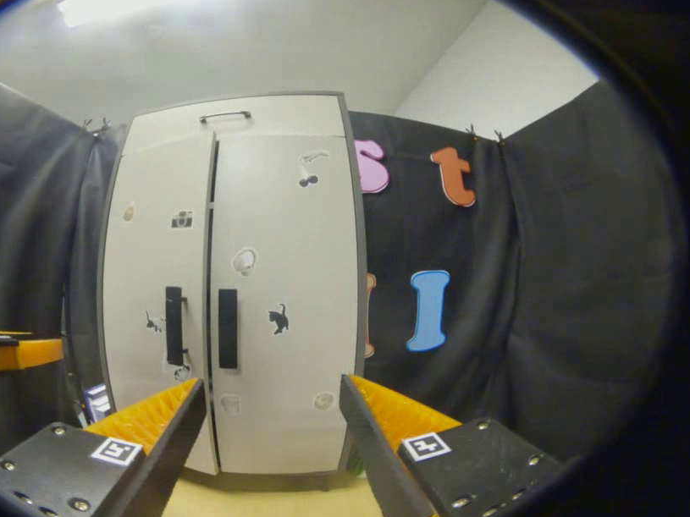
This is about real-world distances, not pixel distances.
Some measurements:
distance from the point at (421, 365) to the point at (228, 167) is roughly ninety-six centimetres
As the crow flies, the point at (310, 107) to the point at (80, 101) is two hundred twenty-seven centimetres.
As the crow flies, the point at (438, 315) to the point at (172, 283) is eighty-eight centimetres.
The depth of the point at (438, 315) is ninety-five centimetres.
